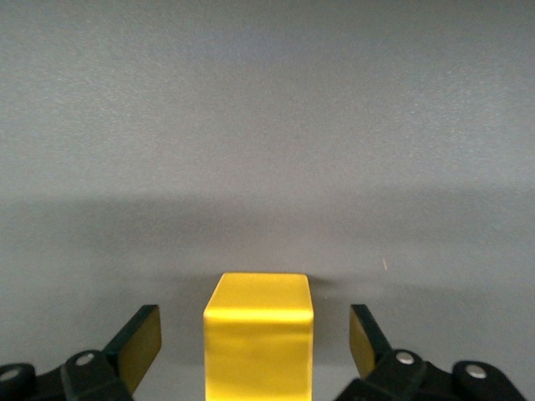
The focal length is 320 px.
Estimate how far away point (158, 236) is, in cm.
18.6
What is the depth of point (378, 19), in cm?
16.8
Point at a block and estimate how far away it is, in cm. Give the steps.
Pixel: (258, 333)
Opposite edges: (204, 336), (313, 336)
Apparent size = 313 - 204 = 109 px
Real size ≈ 4.9 cm
Depth = focal length * real size / apparent size = 320 * 4.9 / 109 = 14.4 cm
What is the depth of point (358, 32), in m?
0.169
